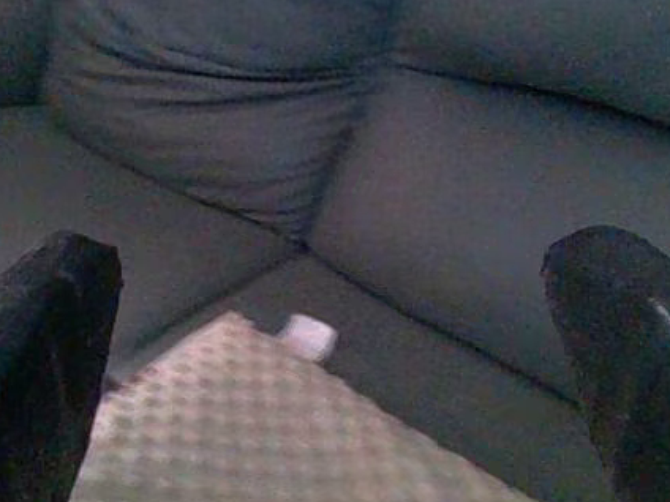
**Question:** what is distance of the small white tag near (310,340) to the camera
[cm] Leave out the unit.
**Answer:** 60.7

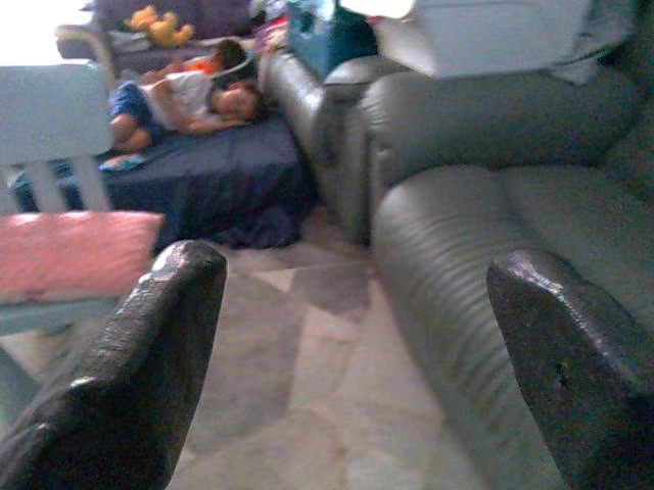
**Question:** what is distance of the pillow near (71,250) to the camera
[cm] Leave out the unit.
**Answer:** 78.9

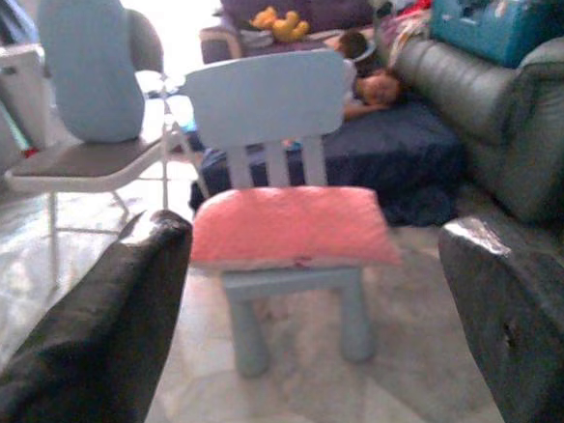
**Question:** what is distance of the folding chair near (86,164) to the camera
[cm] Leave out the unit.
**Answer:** 102.5

